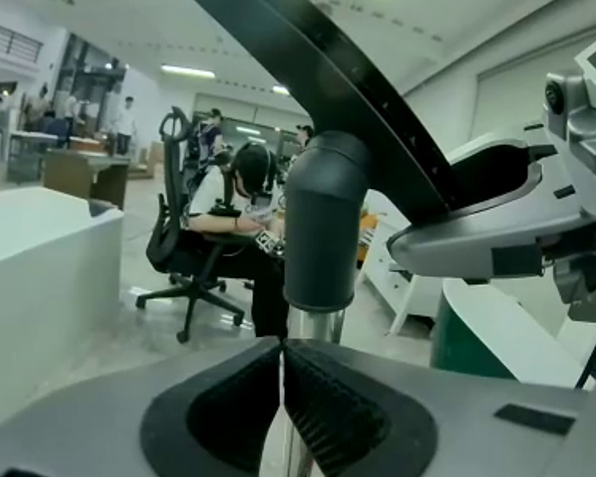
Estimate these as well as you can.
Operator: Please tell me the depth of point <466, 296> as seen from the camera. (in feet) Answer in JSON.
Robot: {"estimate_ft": 3.9}
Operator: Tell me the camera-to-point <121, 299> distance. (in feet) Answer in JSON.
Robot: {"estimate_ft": 4.1}
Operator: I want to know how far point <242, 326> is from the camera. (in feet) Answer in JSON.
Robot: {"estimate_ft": 4.7}
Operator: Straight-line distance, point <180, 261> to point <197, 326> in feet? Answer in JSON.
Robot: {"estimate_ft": 1.4}
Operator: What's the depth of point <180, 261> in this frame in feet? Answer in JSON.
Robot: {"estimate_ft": 3.6}
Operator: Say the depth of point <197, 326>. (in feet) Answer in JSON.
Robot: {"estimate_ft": 4.2}
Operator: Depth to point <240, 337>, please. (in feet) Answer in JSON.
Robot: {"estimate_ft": 4.3}
